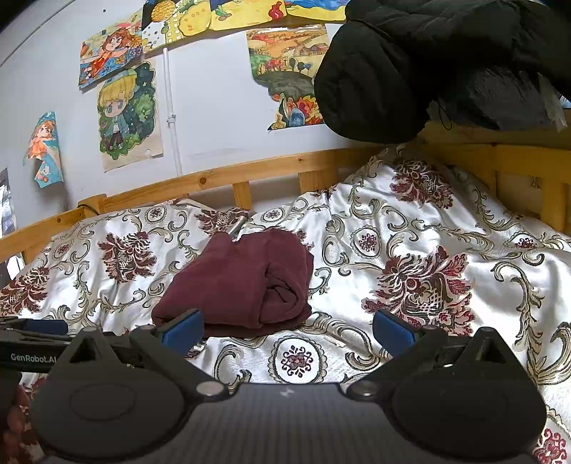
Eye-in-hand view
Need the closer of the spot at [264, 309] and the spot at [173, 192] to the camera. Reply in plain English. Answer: Of the spot at [264, 309] and the spot at [173, 192], the one in front from the camera's view is the spot at [264, 309].
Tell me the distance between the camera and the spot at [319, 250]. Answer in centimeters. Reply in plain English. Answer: Along the camera's viewing axis, the spot at [319, 250] is 49.2 centimetres out.
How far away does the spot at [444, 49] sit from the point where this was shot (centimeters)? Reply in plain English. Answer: The spot at [444, 49] is at a depth of 28.7 centimetres.
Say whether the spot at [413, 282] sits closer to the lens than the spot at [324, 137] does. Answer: Yes
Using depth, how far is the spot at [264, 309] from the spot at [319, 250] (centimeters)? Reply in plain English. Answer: A string stretched from the spot at [264, 309] to the spot at [319, 250] would measure 22.7 centimetres.
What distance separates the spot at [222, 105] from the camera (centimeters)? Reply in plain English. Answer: The estimated depth of the spot at [222, 105] from the camera is 72.0 centimetres.
